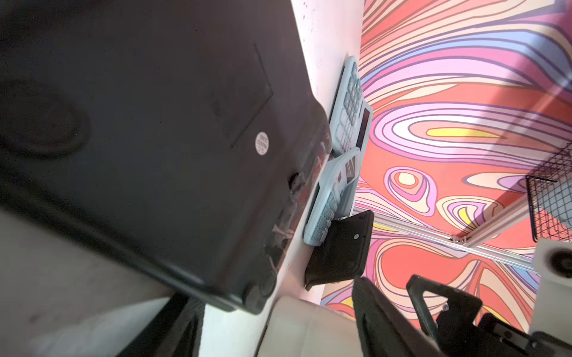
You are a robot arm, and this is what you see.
Query: From the wrist camera view, how far is the calculator @ (340, 172) from the fingertips (centimeters)? Round it.
Result: 21 cm
